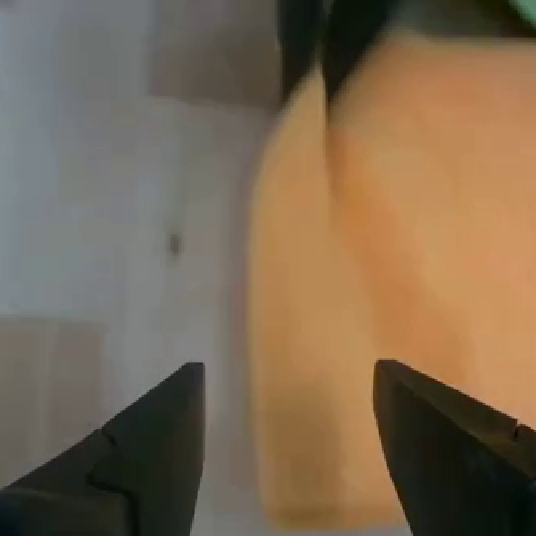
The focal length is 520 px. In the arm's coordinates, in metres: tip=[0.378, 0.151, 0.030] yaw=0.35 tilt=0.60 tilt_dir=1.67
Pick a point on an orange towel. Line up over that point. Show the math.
Orange towel: pixel (503, 213)
Where the gripper would land: (251, 387)
Gap right in the picture ≈ 0.089 m
Gap up in the picture ≈ 0.060 m
Picture right, in the arm's axes = (cos(yaw), sin(yaw)) = (cos(0.35), sin(0.35)) = (0.939, 0.343)
Picture up, in the arm's axes = (-sin(yaw), cos(yaw)) = (-0.343, 0.939)
Move = gap right × picture right + gap up × picture up = 0.089 × (0.939, 0.343) + 0.060 × (-0.343, 0.939) = (0.063, 0.087) m
Goal = tip + move = (0.378, 0.151) + (0.063, 0.087) = (0.441, 0.238) m
Distance to move = √(0.063² + 0.087²) = 0.107 m
Lined up already (within 0.02 m)? 0.107 ≥ 0.02, so no
